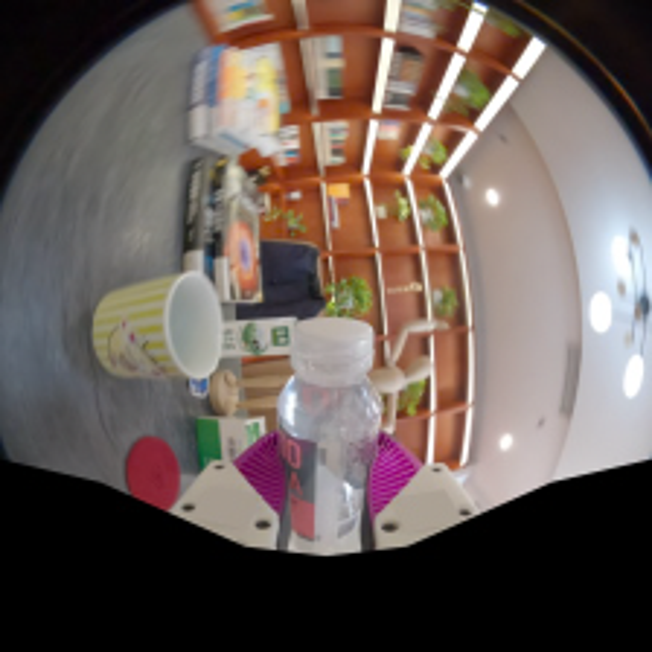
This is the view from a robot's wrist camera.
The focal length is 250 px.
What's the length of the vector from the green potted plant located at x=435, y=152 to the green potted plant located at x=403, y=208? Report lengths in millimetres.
669
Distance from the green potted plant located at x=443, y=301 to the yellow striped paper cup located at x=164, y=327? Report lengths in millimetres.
2431
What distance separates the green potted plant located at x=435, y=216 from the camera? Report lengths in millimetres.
2146
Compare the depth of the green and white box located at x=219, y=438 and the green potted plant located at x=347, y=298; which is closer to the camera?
green and white box
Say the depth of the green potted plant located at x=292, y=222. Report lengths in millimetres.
2273
